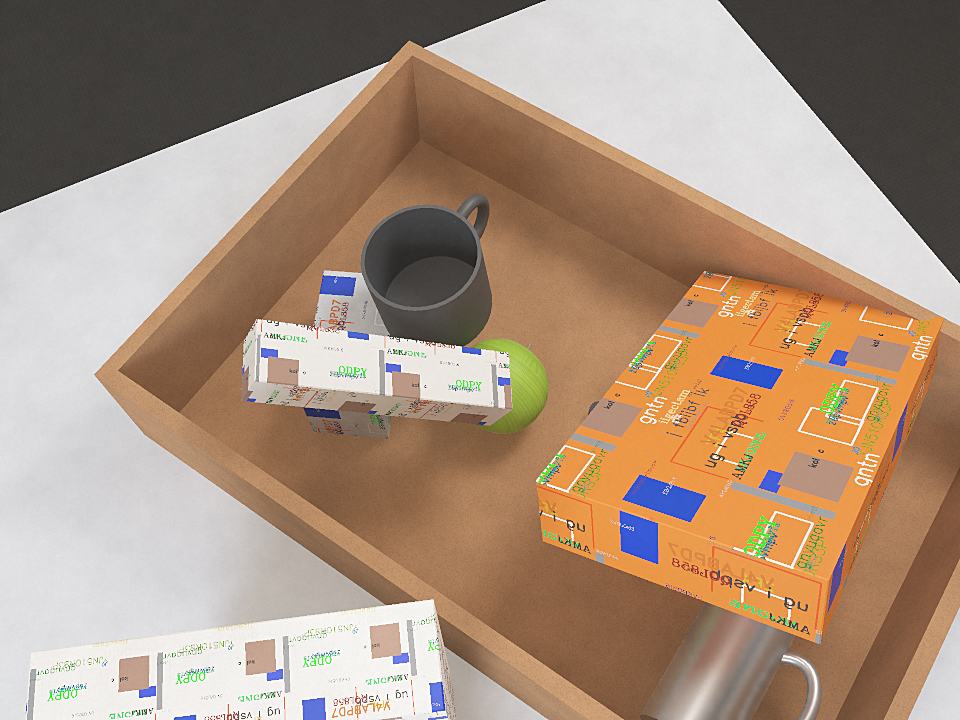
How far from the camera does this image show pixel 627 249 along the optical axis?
35.72 inches

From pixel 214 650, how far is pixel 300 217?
45.9 centimetres

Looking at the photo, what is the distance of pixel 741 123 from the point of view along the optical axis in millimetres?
984

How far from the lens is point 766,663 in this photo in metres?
0.691

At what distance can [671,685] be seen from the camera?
690 millimetres

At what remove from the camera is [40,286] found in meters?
0.905

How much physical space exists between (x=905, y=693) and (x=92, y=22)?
2091 mm

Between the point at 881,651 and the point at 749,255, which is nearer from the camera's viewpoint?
the point at 881,651

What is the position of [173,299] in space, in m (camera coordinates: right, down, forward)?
(-0.238, -0.047, 0.760)

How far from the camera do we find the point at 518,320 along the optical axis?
2.895ft

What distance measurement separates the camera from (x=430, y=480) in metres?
0.816

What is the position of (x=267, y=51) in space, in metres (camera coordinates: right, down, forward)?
(-0.452, -0.657, 2.082)

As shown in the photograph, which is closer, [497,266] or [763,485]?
[763,485]

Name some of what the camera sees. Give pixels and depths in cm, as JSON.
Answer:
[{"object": "mug", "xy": [430, 272], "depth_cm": 81.1}]

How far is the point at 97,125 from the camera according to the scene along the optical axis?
199.7cm

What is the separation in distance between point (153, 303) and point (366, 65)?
4.263 ft

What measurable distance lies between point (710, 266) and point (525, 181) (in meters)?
0.192

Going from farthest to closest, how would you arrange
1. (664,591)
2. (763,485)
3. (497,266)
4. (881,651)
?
1. (497,266)
2. (664,591)
3. (881,651)
4. (763,485)
